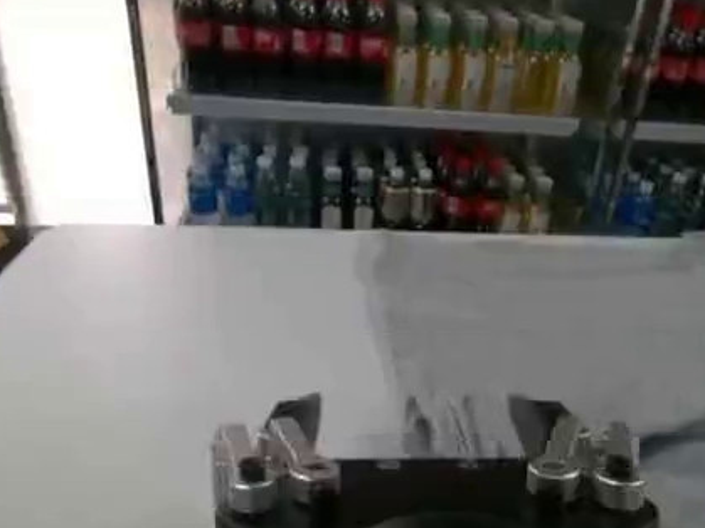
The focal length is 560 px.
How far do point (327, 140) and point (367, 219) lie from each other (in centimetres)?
25.9

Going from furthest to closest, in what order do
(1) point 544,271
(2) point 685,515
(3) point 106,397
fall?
(1) point 544,271 > (3) point 106,397 > (2) point 685,515

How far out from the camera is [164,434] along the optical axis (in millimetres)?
287

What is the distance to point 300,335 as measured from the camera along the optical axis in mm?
364

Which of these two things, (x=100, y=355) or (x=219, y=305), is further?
(x=219, y=305)

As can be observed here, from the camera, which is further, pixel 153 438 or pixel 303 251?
pixel 303 251

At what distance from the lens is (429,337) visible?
36.8cm

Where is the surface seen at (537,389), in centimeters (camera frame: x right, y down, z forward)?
(11.2, 7.6, 32.8)

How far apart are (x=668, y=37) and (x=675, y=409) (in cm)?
115.3

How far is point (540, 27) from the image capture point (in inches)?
45.53

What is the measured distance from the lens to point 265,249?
18.21 inches

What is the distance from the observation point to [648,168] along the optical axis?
1.379m

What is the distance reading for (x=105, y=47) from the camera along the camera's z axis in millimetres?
1688

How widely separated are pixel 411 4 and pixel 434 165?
1.170 feet

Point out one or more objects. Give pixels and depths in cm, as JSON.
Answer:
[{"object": "shirt", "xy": [636, 343], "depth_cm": 37.4}]

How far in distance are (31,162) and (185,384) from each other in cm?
182.4

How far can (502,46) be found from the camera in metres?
1.156

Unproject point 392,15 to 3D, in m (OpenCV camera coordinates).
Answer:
(0.085, -0.514, 1.152)
